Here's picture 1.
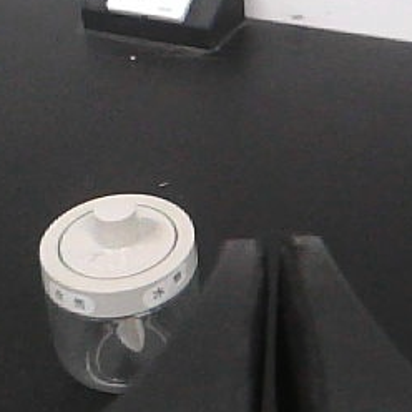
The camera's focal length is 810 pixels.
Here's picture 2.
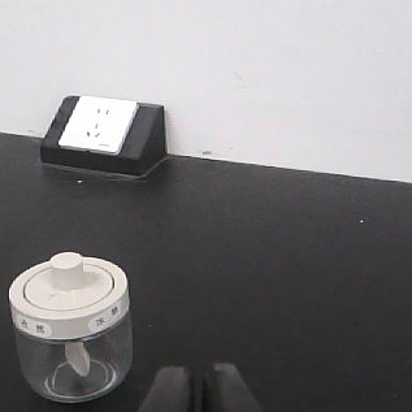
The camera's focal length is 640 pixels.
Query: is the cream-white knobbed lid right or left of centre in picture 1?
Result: Left.
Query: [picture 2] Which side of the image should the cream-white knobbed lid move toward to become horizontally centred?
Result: Right.
